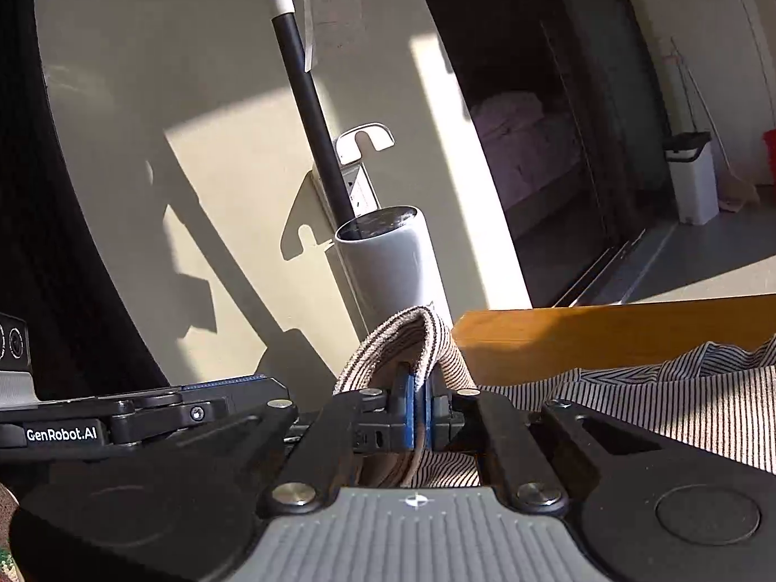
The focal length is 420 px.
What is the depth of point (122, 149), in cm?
46.1
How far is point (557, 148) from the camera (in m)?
2.079
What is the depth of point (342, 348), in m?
0.695
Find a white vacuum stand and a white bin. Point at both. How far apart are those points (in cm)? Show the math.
White vacuum stand: at (385, 248), depth ≈ 43.5 cm
White bin: at (689, 155), depth ≈ 142.4 cm
Offset across the image ≈ 126.1 cm
Depth offset = 142.4 − 43.5 = 98.9 cm
Distance = √(offset across the image² + depth offset²) = √(126.1² + 98.9²) = 160.3 cm
